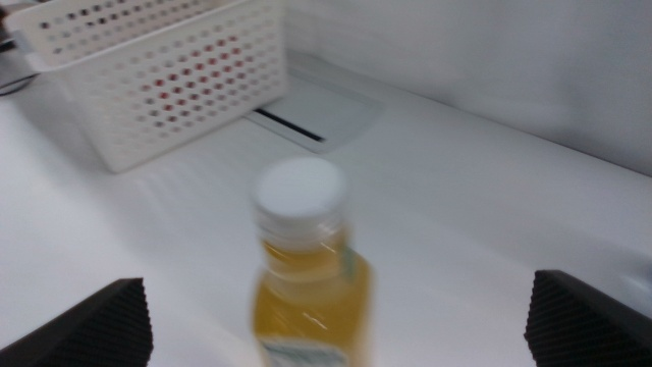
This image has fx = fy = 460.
1. What's the z-distance of the spot at pixel [52, 188] from the camera, in inches? No need to be exact. Leave out the unit.
20
2. Please report the distance between the lens and the spot at pixel [621, 273]. (Unit: inches) No need to be exact. Leave out the unit.
15
3. At what distance from the camera does the spot at pixel [209, 119] appear, in inches? No need to be exact. Leave out the unit.
22
